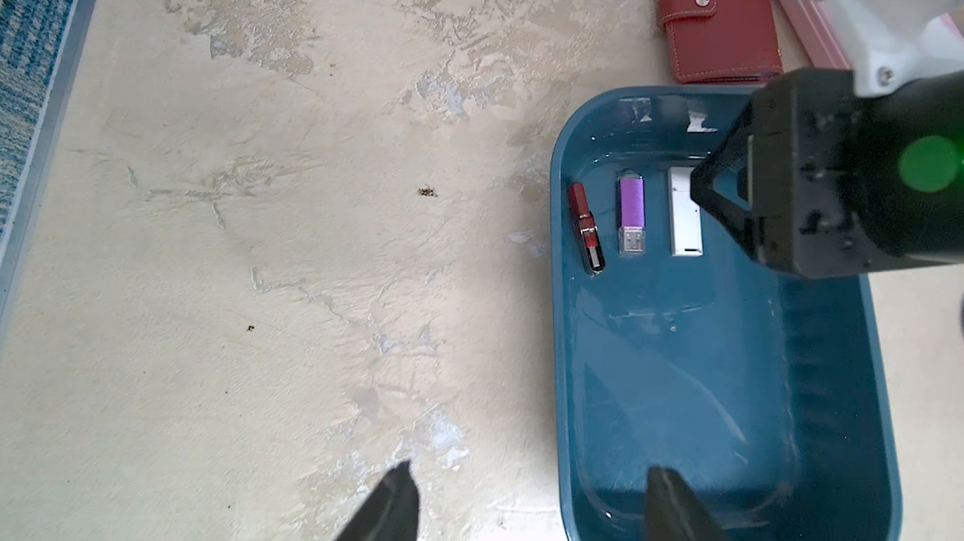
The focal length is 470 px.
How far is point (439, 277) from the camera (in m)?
0.298
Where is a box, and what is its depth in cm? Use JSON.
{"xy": [720, 365], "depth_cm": 29.2}
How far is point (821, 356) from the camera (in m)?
0.266
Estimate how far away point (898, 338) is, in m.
0.304
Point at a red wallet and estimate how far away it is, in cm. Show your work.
Location: (717, 7)
Opposite edges: (658, 20), (771, 2)
Size in pixels = √((771 - 658)² + (20 - 2)²) = 114 px
Physical size ≈ 8.0 cm
Depth = focal length · physical size / size in pixels = 470 · 8.0 / 114 = 33.0 cm
